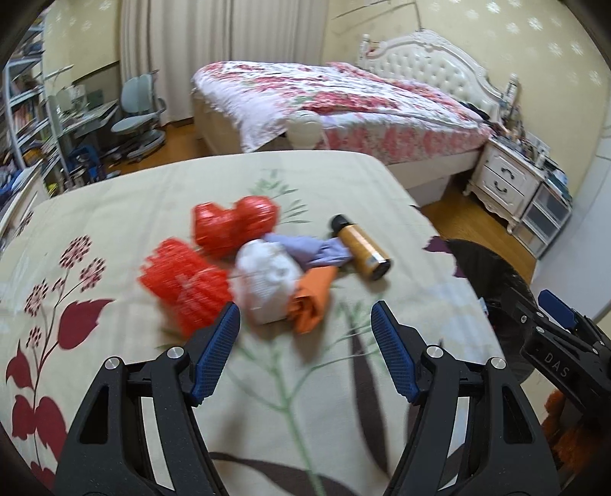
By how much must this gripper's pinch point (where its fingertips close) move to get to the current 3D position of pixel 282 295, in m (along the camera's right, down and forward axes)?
(-0.015, -0.004, 0.015)

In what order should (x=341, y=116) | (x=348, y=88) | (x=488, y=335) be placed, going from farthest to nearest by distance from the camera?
1. (x=348, y=88)
2. (x=341, y=116)
3. (x=488, y=335)

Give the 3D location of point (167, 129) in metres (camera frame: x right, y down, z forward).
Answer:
(-1.603, -1.358, 2.132)

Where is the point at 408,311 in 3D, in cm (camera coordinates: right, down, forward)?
(8.5, 5.4, 17.8)

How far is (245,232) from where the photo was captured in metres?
0.179

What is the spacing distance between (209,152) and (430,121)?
1636 millimetres

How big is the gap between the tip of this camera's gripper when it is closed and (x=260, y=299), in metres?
0.030

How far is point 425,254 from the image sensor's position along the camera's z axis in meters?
0.226

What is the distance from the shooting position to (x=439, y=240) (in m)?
0.246

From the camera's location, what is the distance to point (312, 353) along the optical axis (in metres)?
0.149

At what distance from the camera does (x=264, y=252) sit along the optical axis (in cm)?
14.9

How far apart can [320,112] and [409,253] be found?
1.753 ft

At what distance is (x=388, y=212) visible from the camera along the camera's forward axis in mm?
267

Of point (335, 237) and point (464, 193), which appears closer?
point (335, 237)

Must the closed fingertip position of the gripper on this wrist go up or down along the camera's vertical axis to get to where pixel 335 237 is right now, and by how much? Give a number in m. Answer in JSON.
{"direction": "up", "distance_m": 0.043}

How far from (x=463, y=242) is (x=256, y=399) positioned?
1.296ft

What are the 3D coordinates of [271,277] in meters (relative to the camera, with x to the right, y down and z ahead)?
(-0.021, 0.019, 0.143)

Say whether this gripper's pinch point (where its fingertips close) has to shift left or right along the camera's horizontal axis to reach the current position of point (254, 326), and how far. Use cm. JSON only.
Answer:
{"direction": "left", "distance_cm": 3.7}

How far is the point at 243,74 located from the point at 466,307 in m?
1.521

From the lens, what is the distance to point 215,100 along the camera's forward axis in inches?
34.55

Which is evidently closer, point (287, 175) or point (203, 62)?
point (287, 175)

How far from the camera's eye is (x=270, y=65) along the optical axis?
1.604m

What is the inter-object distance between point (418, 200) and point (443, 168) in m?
0.254

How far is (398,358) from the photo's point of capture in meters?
0.077

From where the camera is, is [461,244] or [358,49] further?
[358,49]

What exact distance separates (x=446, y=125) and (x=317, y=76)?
2.474 feet

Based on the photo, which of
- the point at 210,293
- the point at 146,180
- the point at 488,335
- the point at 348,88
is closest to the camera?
the point at 210,293
